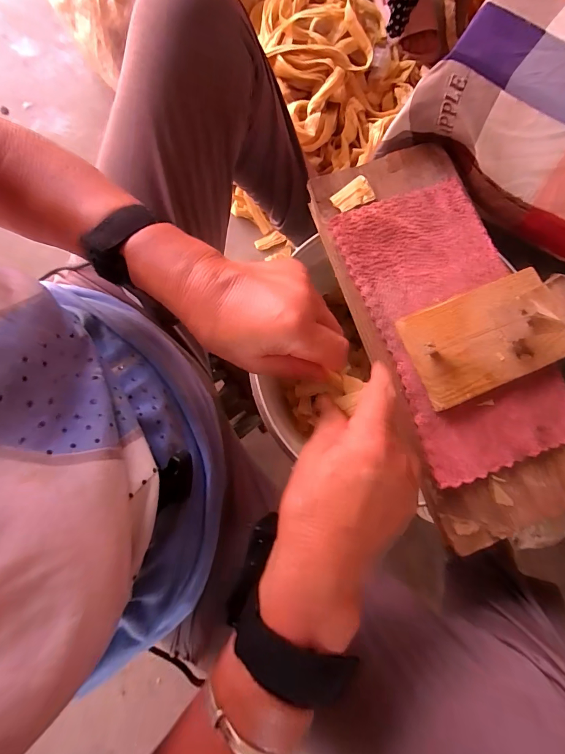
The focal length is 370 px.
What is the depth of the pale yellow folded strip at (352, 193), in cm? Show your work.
Edge pixels: (334, 208), (369, 184)
True span ≈ 4.5 cm
Span in the image = √((369 − 334)² + (208 − 184)²) = 42 px
Depth = focal length × true span / span in the image = 370 × 4.5 / 42 = 39.6 cm
